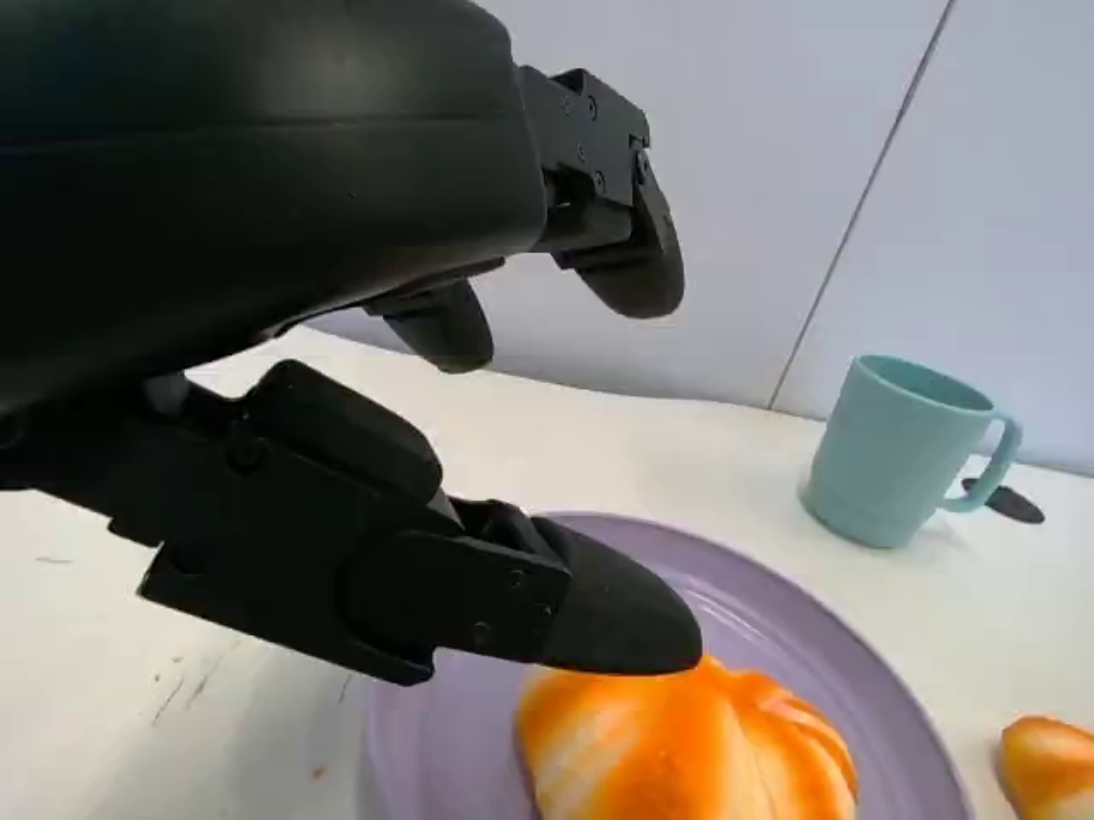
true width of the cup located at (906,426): 3.9 inches.
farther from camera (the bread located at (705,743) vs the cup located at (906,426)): The cup.
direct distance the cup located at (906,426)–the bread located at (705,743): 9.4 inches.
